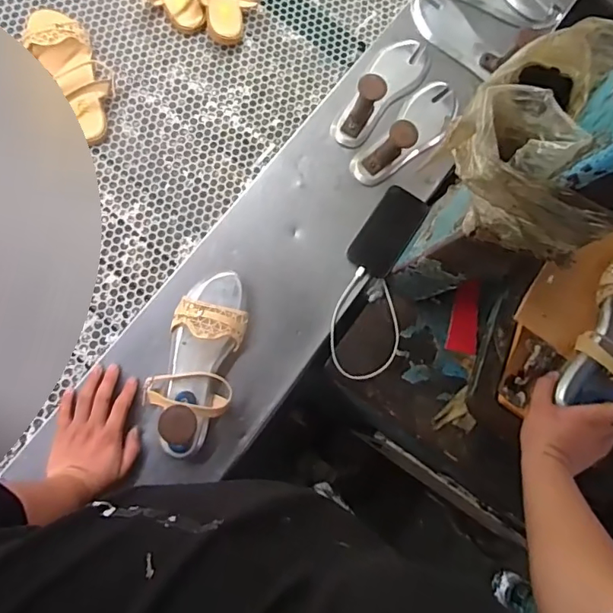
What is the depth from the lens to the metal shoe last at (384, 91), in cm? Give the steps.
Edge pixels: (420, 42), (338, 144)
Actual span across the view ≈ 20.9 cm
Apparent span = sqrt((420 - 338)^2 + (144 - 42)^2) = 131 px
Focal length ≈ 500 px
Depth = focal length * actual span / apparent span = 500 * 20.9 / 131 = 79.8 cm
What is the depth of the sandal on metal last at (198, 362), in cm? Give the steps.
Edge pixels: (236, 273), (163, 450)
Actual span across the view ≈ 25.9 cm
Apparent span = sqrt((236 - 163)^2 + (450 - 273)^2) = 191 px
Depth = focal length * actual span / apparent span = 500 * 25.9 / 191 = 67.8 cm
